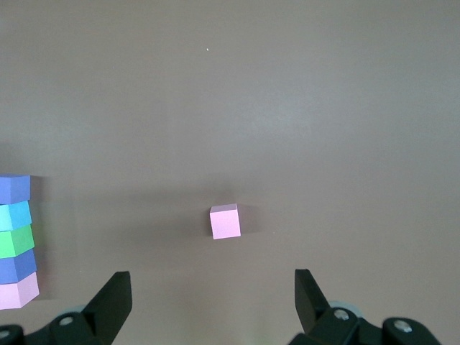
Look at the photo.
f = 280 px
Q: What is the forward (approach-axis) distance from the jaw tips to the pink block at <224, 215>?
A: 43.4 cm
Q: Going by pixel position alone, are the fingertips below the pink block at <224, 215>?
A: yes
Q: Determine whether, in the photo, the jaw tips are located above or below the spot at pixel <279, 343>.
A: above
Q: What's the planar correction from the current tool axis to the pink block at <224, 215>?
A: left 0.1 cm, then down 8.1 cm
